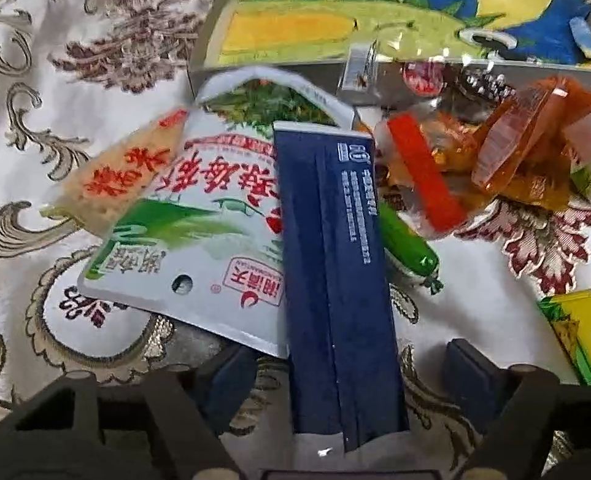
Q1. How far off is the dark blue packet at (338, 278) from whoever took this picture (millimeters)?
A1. It's roughly 156mm from the lens.

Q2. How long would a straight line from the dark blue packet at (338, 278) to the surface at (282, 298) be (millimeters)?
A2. ~20mm

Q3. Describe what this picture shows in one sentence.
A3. A gripper reaches toward several packaged food items, including a long narrow packet and a pouch with Chinese writing, lying on a cloth with ornate designs.

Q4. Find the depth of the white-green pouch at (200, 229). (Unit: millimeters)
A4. I'd say 164mm.

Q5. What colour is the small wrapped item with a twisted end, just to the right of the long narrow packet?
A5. It is green.

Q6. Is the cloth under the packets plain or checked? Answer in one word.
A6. Patterned

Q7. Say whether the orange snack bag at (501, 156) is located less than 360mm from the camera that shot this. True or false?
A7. True

